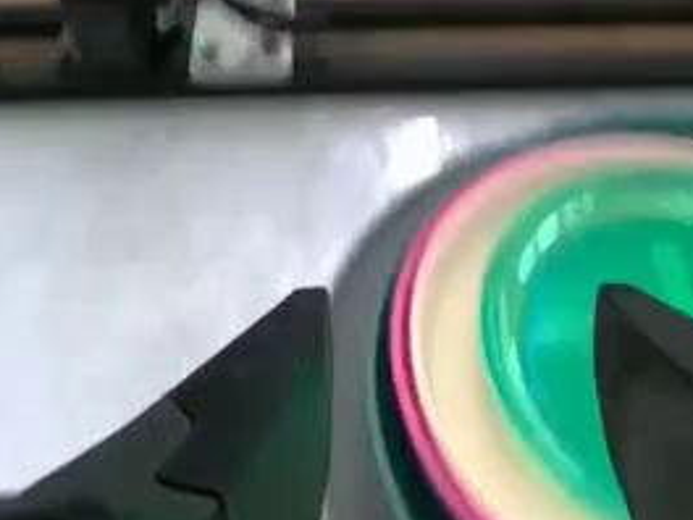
**Question:** I want to know how far the point at (332, 266) is from the camera.
**Answer:** Somewhere near 35.3 cm.

**Question:** The point at (589, 6) from the point at (174, 40), distance?
**Answer:** Looks like 21.3 cm.

**Question:** I want the one farther from the camera, the point at (615, 179) or the point at (589, 6).
**Answer:** I'd go with the point at (589, 6).

**Question:** is the point at (308, 353) nearer to camera compared to the point at (103, 174)
**Answer:** Yes

**Question:** Is the point at (644, 214) more than 20 cm from where the picture was taken?
**Answer:** Yes

**Question:** How far is the point at (332, 266) to the point at (644, 214)?
**Answer:** Close to 12.5 cm.

**Question:** i need the depth for the point at (174, 40)
**Answer:** Roughly 41.2 cm from the viewpoint.

